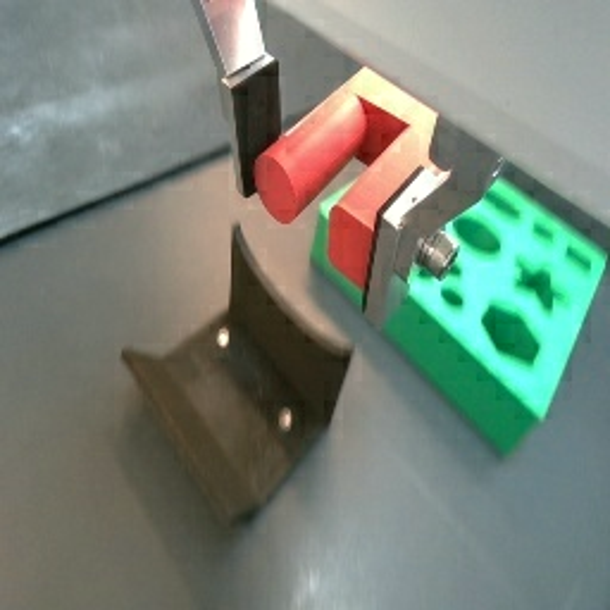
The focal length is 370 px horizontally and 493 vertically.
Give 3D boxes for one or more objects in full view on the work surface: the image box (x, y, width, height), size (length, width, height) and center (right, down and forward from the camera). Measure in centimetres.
1. black curved bracket: [122, 226, 228, 296]; [11.7, 10.4, 6.1]; [-5.2, 4.2, 26.8] cm

